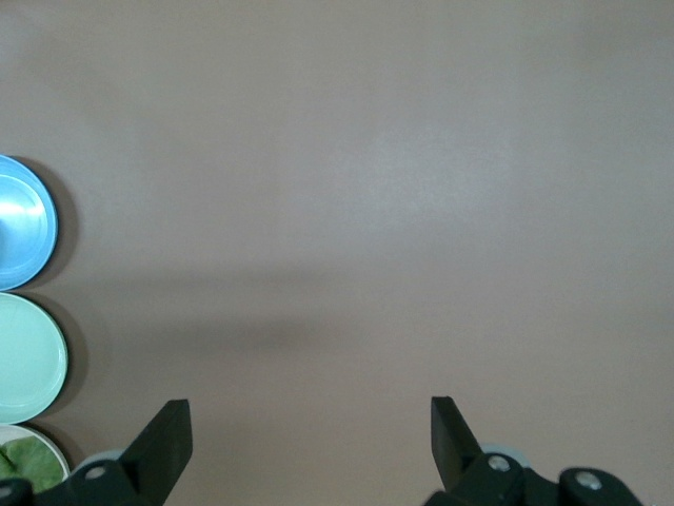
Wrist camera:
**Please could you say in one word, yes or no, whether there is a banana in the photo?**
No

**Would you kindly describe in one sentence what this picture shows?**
A black two-fingered gripper is above a plain greyish-beige surface, with a blue round dish, a pale green round dish and a white-rimmed round container holding something green along the left edge.

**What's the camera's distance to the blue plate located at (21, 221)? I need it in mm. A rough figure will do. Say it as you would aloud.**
five hundred eighty-three millimetres

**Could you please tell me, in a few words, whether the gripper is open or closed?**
The gripper is open.

